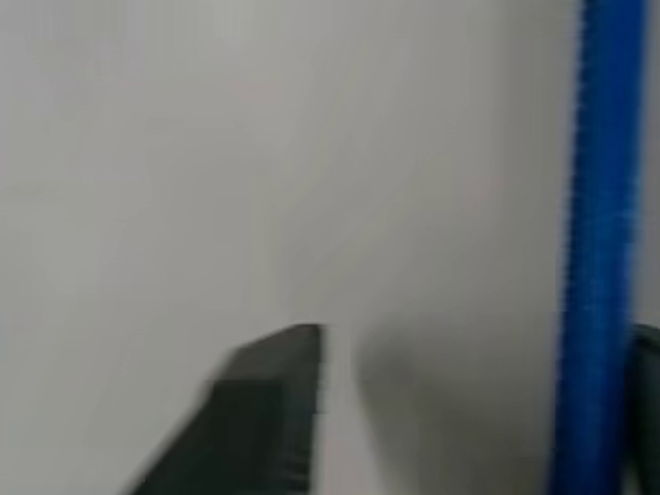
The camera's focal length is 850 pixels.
Operator: Could you check which is nearer to the camera, the spot at (x=383, y=201) or the blue cutter seen at (x=609, y=214)? Answer in a sentence.
Robot: Of the spot at (x=383, y=201) and the blue cutter seen at (x=609, y=214), the shallower in depth is the blue cutter seen at (x=609, y=214).
